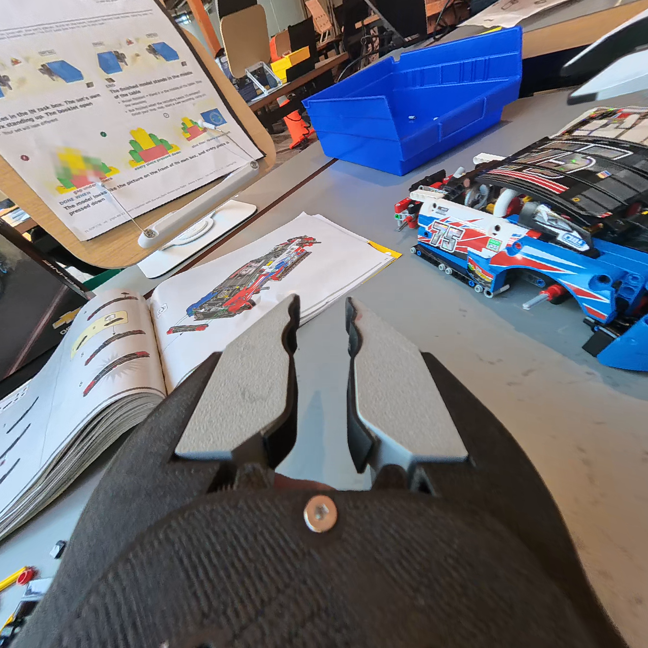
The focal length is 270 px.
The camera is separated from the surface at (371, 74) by 545 millimetres.
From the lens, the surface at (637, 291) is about 135 millimetres away.
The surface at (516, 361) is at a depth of 173 millimetres.
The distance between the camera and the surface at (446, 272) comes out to 236 millimetres.
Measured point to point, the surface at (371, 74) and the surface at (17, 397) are 769 millimetres apart.
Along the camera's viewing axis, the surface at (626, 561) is 108 millimetres out.
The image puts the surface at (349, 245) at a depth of 320 millimetres.
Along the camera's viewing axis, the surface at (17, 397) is 304 millimetres out.
